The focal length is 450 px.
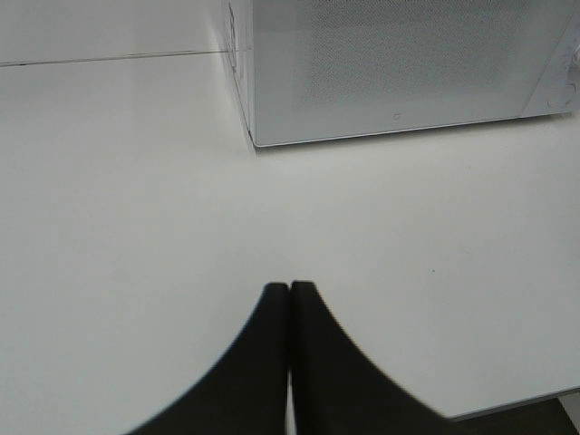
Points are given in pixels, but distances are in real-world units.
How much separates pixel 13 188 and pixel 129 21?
325mm

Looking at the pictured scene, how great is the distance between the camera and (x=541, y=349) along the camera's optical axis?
369 millimetres

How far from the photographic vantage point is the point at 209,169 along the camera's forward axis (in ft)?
1.58

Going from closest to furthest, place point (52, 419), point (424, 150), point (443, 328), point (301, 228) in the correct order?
point (52, 419) < point (443, 328) < point (301, 228) < point (424, 150)

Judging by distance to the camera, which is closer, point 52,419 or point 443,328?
point 52,419

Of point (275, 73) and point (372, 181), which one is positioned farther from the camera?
point (372, 181)

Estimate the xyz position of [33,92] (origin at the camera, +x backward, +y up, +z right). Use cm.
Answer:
(-54.9, 12.7, -30.9)

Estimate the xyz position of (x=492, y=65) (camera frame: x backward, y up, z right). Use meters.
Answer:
(-0.470, 0.138, 0.213)

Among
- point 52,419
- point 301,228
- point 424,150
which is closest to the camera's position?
point 52,419

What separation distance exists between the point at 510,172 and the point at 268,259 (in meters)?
0.29

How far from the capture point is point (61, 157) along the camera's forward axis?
48.3cm

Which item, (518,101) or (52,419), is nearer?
(52,419)

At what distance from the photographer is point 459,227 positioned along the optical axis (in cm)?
44.5

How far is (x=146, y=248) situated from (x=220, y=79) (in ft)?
0.88

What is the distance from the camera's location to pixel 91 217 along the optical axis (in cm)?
43.3

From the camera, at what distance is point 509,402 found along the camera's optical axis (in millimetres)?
341

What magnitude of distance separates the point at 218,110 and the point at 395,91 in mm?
211

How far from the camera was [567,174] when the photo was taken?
1.644 feet

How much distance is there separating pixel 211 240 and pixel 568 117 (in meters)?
0.47

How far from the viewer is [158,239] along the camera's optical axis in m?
0.42

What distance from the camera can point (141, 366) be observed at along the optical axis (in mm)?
344

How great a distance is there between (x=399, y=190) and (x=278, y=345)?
0.41 metres

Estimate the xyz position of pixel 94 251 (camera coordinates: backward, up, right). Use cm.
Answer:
(-40.9, -4.9, -17.6)
